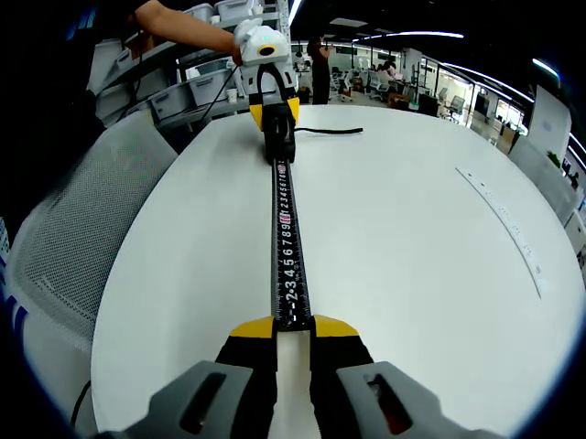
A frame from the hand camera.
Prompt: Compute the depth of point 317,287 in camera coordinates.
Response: 14.8cm

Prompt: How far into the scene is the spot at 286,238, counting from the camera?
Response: 17.3cm

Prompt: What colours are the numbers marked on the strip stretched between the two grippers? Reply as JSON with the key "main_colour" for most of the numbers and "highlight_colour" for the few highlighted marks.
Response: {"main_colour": "white", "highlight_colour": "red"}

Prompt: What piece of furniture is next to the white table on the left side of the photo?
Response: A grey mesh-backed chair is next to the table on the left.

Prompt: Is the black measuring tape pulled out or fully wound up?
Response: The black measuring tape is pulled out in a long strip.

